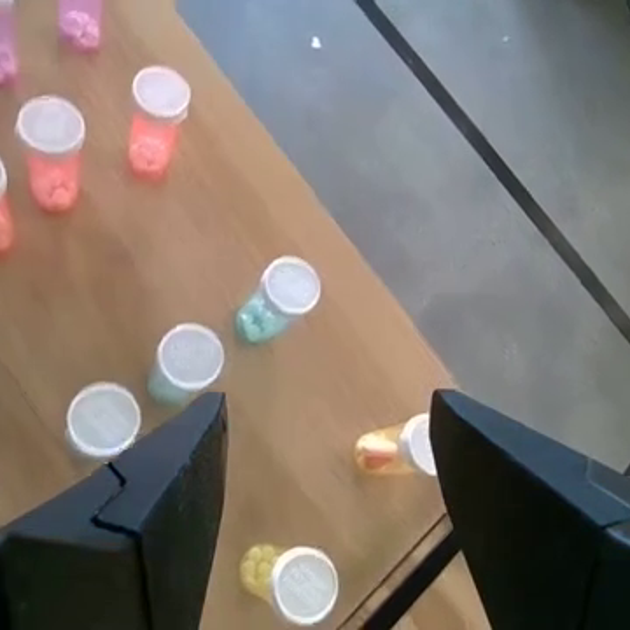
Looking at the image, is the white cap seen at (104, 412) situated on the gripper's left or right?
left
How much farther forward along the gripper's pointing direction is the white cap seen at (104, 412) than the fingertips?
Still 88 mm.
